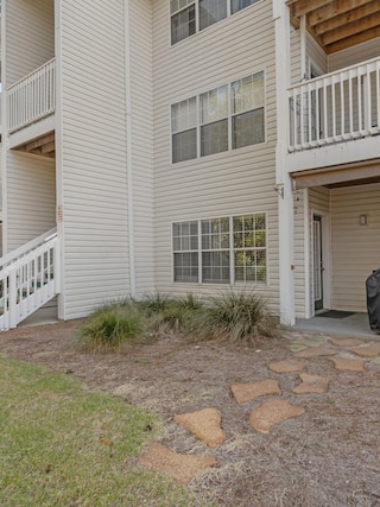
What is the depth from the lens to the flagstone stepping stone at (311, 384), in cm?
373.7
